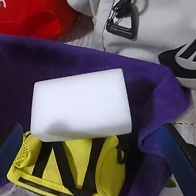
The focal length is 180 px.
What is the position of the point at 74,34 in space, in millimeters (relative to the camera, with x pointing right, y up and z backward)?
(-37, 100, -272)

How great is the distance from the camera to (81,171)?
0.155m

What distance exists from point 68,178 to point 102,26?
0.156 metres

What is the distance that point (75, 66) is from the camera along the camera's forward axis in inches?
8.67

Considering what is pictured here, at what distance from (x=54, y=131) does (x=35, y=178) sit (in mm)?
55

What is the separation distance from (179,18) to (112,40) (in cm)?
7.6

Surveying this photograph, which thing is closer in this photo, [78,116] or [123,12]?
[78,116]

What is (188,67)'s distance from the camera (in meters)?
0.168

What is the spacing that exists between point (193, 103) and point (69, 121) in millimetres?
154

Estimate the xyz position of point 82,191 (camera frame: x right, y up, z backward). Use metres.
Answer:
(-0.013, -0.082, -0.145)

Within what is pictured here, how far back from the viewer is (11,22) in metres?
0.221

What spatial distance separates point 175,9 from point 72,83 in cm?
11.1

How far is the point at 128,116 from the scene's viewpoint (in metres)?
0.134

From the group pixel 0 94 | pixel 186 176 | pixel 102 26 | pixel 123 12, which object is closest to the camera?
pixel 186 176

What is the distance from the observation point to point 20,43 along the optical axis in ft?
0.739

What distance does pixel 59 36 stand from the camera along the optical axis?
247 millimetres

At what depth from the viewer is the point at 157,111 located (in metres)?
0.168

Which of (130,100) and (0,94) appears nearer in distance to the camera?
(130,100)

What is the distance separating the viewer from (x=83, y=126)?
0.137 m

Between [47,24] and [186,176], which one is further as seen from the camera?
[47,24]

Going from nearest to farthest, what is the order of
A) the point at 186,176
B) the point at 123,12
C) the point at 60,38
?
the point at 186,176 → the point at 123,12 → the point at 60,38

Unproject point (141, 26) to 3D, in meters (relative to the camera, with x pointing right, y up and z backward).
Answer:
(0.042, 0.066, -0.159)
